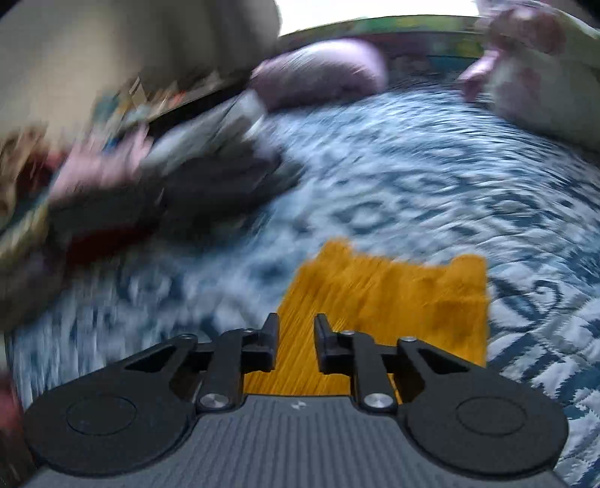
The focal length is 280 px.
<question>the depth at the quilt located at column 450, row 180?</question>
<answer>Maybe 37.2 cm.</answer>
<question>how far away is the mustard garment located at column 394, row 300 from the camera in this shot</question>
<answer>Estimated at 22.5 cm.</answer>
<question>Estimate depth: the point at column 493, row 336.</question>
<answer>It's roughly 18.3 cm from the lens.</answer>
